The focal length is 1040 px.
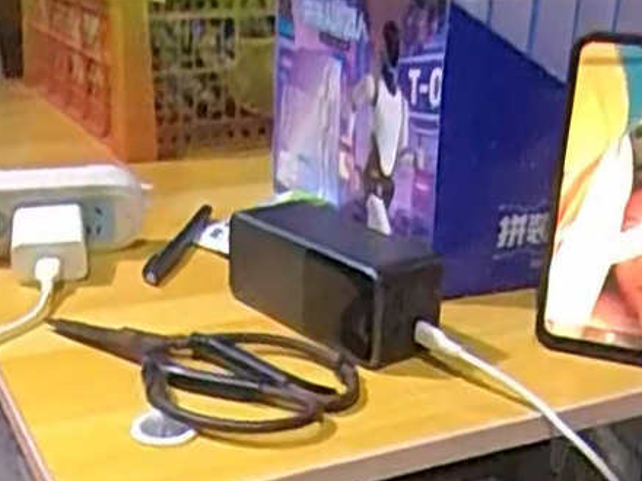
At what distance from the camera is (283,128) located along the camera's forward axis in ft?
2.457

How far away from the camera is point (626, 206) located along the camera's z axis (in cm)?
51.4

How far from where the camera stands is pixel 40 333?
548 mm

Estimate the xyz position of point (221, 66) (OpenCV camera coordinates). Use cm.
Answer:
(-8.2, -14.2, 84.8)

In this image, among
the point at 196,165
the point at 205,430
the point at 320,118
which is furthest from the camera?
the point at 196,165

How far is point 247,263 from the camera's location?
0.594 m

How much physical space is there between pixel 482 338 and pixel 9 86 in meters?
0.781

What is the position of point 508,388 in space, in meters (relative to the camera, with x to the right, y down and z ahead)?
(0.087, 0.068, 0.488)

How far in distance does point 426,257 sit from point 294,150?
23.1 centimetres

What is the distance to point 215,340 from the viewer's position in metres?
0.518

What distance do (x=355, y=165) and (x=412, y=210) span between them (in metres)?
0.058

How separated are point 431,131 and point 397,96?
0.036 metres

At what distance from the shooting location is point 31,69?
1.134 metres

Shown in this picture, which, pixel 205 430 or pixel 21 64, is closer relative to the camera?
pixel 205 430

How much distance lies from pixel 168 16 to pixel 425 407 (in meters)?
0.426

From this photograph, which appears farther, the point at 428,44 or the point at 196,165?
the point at 196,165

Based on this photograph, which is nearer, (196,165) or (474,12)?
(474,12)

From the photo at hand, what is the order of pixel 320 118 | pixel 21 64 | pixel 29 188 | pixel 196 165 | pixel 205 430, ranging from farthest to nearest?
pixel 21 64, pixel 196 165, pixel 320 118, pixel 29 188, pixel 205 430

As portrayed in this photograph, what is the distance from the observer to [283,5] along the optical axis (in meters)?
0.697

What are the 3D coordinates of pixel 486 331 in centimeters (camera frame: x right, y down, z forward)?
(8.9, 4.9, 56.5)

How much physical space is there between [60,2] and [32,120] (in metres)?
0.210

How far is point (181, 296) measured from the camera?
23.39 inches

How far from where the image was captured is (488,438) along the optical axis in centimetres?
47.5
